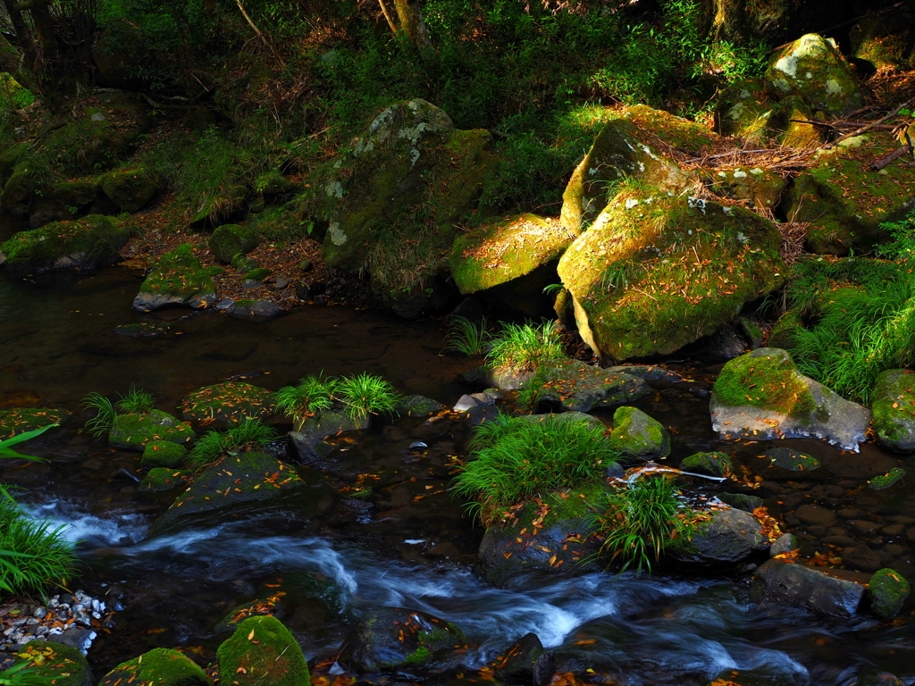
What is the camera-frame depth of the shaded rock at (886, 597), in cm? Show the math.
Edge pixels: (899, 573), (873, 611)
Physical span across the line of sight ≈ 26.0 cm
Span in the image = √((899 − 873)² + (611 − 573)²) = 46 px
Focal length ≈ 680 px
Distance = focal length × physical span ÷ span in the image = 680 × 26.0 ÷ 46 = 384.3 cm
